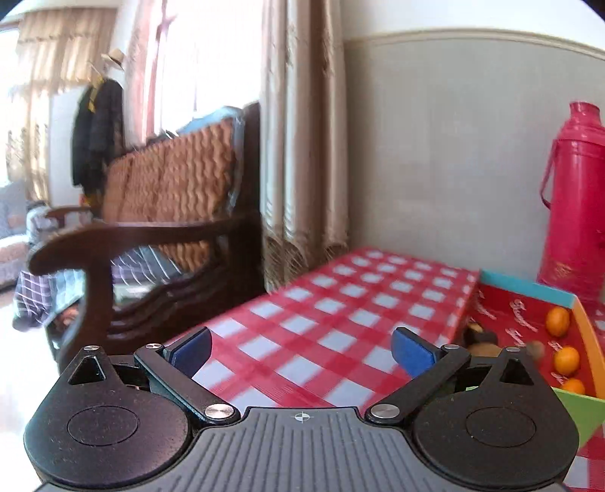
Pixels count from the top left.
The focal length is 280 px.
<question>Of the dark wooden armchair at (x=151, y=242) and the checked tablecloth at (x=340, y=302), is the latter farther from the camera?</question>
<answer>no</answer>
<question>Estimate the real-world distance between the red box at (x=525, y=289) and the checked tablecloth at (x=340, y=302). Measure in m.</question>
<answer>0.274 metres or so.</answer>
<question>When you look at this picture and think about how far things are from the camera, which would you say is nearer, the red box at (x=525, y=289) or the point at (x=286, y=149)?</question>
<answer>The red box at (x=525, y=289) is nearer.</answer>
<question>Report the point-to-point distance between the point at (x=191, y=239) and the dark wooden armchair at (x=151, y=242). Measure in m.</question>
<answer>Around 0.098 metres.</answer>
<question>What depth does the camera see the point at (x=433, y=55) at (m)?</question>
<answer>Maybe 0.461 metres.</answer>
<question>In terms of depth, which comes first from the camera: the point at (x=122, y=200) or the point at (x=90, y=173)?</question>
<answer>The point at (x=122, y=200) is closer to the camera.</answer>
